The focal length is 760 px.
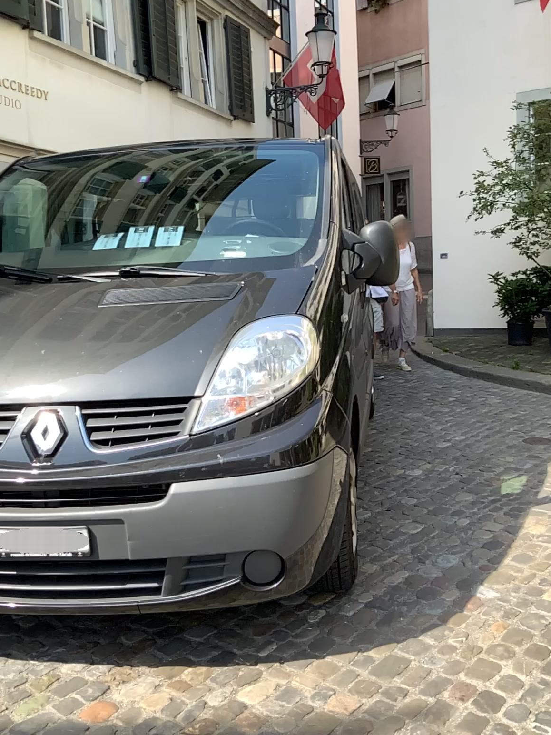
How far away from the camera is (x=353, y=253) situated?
319 cm

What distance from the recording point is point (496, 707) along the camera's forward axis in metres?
2.21

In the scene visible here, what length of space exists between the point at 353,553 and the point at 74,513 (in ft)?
3.76

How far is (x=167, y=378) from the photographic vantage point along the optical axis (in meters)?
2.62

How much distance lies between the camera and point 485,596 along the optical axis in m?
2.89

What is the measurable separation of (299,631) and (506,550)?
3.68 ft

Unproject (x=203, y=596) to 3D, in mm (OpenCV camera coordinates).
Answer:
(-231, 734, 2468)

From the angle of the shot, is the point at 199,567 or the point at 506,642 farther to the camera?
the point at 506,642

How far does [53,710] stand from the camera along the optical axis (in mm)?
2320

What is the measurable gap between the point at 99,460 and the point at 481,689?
135cm

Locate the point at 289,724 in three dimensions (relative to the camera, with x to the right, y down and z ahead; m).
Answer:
(0.04, 1.01, 2.18)

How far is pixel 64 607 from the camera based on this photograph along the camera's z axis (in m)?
2.50

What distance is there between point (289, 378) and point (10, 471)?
95 centimetres

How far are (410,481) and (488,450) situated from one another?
32.2 inches

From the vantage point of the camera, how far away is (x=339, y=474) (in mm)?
2509

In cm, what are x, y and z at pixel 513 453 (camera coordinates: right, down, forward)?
(148, 54, 472)

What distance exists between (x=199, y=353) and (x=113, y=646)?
106 cm

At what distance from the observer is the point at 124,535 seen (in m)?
2.34

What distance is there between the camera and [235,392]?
99.8 inches
